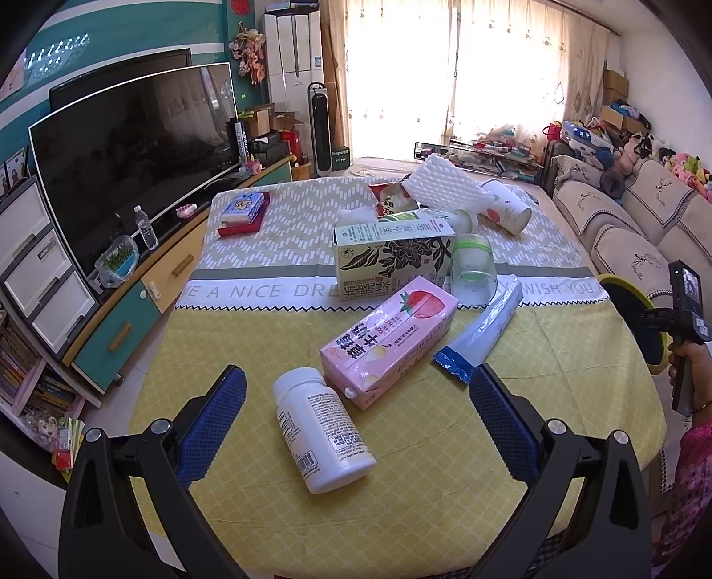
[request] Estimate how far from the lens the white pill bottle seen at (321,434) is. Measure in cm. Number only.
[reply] 15.7
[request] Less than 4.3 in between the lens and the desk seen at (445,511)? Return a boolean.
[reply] false
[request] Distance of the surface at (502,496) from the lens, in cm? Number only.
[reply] 14.7
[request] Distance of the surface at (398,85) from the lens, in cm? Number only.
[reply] 222.1
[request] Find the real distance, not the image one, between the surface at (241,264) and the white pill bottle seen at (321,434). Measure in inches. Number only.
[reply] 11.1
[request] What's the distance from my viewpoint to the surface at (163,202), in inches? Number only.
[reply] 53.1
